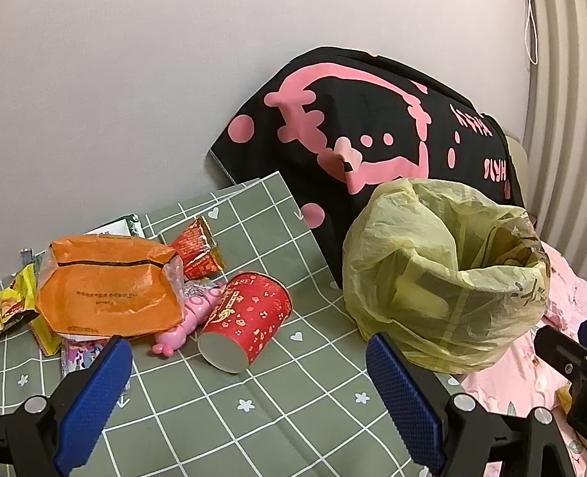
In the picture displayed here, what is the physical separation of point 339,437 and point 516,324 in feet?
0.693

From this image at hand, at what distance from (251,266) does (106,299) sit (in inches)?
7.16

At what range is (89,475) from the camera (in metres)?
0.145

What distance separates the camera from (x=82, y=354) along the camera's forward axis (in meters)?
0.225

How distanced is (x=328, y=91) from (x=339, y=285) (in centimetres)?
26.9

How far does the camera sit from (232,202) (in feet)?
1.309

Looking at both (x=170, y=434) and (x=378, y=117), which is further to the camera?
(x=378, y=117)

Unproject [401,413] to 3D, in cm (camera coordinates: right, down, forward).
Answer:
(3.4, 5.1, 8.2)

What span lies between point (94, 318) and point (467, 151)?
76.2cm

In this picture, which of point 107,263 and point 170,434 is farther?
point 107,263

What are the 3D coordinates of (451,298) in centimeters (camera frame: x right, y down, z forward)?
(14.7, 5.2, 26.6)

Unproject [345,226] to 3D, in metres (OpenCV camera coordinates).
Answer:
(0.073, -0.017, 0.445)

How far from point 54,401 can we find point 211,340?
200 millimetres

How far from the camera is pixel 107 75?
30.7 centimetres

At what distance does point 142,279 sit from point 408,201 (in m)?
0.301

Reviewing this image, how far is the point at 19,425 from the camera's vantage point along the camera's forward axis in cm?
4.5

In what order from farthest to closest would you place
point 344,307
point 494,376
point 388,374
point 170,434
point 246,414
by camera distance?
point 494,376
point 344,307
point 246,414
point 170,434
point 388,374

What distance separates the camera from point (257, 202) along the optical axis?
400 millimetres

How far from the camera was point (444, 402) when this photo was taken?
0.072 metres

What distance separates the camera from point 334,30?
0.482 m

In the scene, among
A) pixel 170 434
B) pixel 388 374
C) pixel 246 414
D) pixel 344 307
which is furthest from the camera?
pixel 344 307

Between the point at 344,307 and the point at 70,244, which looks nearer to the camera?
the point at 70,244

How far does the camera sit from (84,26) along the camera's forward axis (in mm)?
260
